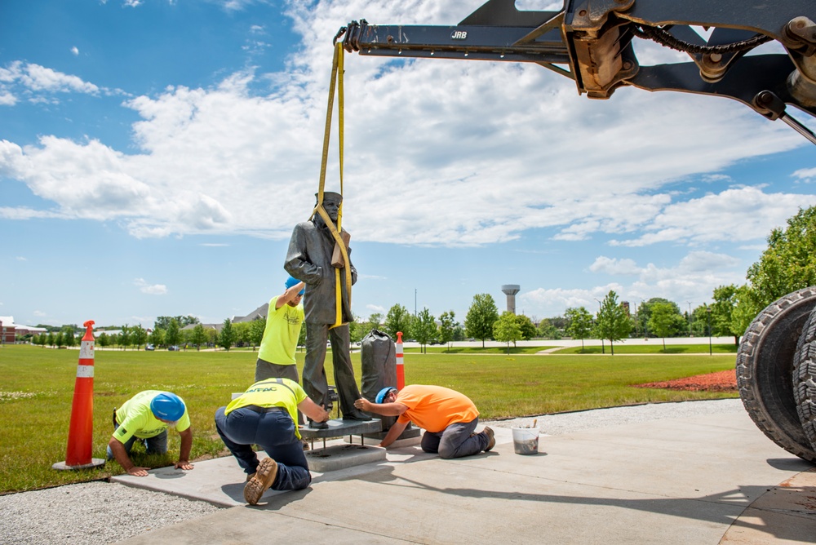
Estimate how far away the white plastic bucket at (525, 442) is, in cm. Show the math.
Edge pixels: (512, 437), (539, 437)
Real size ≈ 28.7 cm
Apparent size = 539 − 512 = 27 px
Focal length ≈ 580 px
Depth = focal length × real size / apparent size = 580 × 28.7 / 27 = 616.5 cm
